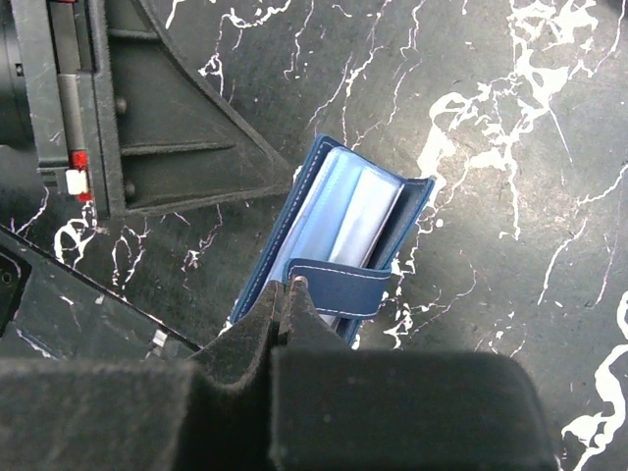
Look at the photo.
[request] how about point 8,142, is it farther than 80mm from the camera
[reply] yes
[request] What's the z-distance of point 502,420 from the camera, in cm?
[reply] The depth is 3.1cm.
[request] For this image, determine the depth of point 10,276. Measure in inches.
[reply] Maybe 12.2in.
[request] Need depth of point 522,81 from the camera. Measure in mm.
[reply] Somewhere near 238mm.
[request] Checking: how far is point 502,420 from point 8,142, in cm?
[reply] Estimated: 20.2cm.
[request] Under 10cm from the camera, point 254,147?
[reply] no
